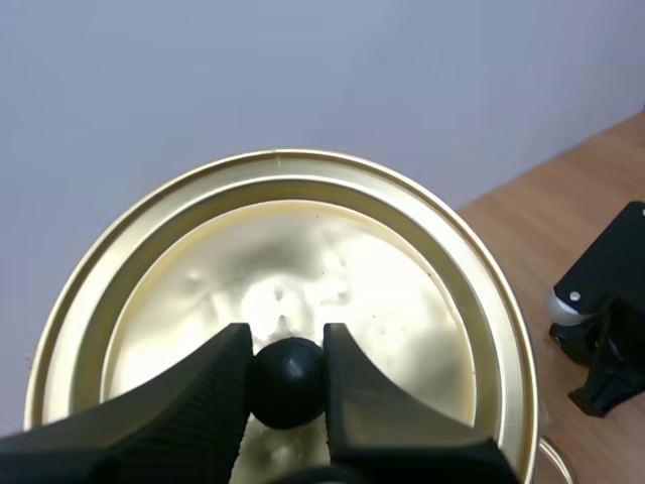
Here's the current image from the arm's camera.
lens-to-surface at (514,29) distance: 39.9 cm
estimated depth of the surface at (443,142): 45.5 cm
depth diff the surface at (504,107) - the surface at (204,371): 38.1 cm
the surface at (172,17) ↔ the surface at (46,164) distance: 13.2 cm
